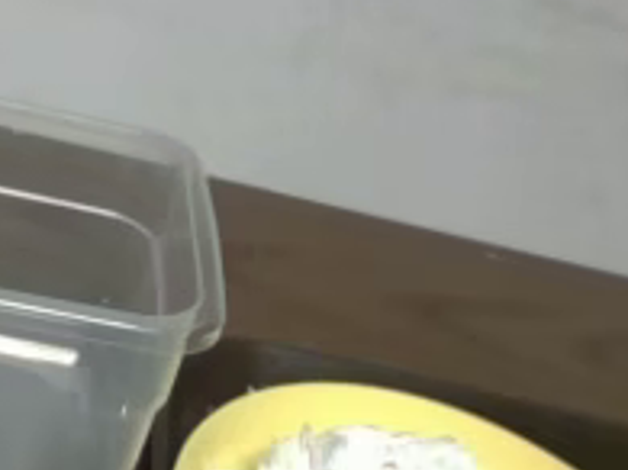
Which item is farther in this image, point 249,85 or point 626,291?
point 626,291

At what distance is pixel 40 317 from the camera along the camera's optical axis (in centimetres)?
25.5

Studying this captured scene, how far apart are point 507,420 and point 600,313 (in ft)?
0.545

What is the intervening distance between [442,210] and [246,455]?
0.299m

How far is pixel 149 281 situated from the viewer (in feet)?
1.160

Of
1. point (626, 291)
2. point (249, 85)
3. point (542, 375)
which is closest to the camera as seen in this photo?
point (542, 375)

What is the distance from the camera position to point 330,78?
1.965 ft

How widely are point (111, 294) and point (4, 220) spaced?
50 mm

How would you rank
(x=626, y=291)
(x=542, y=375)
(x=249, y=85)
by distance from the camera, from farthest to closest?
1. (x=626, y=291)
2. (x=249, y=85)
3. (x=542, y=375)

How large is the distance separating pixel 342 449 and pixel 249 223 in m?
0.227

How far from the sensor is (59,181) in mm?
379

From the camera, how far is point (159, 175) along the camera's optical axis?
0.370 metres

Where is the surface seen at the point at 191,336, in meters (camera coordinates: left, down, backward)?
(0.032, 0.026, -0.266)

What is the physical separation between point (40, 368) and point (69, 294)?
0.135 metres

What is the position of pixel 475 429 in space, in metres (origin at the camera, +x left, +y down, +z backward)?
(-0.060, 0.076, -0.426)

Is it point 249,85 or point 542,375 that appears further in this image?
point 249,85

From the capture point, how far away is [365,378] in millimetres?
462

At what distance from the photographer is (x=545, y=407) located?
1.586ft

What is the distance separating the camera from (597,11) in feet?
1.973

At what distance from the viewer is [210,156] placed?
0.611 meters

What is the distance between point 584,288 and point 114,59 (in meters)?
0.296

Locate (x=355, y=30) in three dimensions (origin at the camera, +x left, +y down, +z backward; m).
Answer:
(-0.018, -0.109, -0.589)
